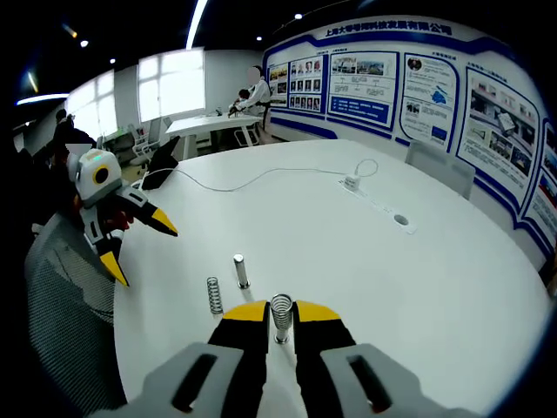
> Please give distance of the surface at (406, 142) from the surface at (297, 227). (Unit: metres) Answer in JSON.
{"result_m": 2.107}
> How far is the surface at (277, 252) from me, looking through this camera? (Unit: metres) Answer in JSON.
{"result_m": 0.294}
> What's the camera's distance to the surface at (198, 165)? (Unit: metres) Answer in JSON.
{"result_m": 0.626}
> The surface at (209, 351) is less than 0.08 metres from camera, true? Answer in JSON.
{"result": true}
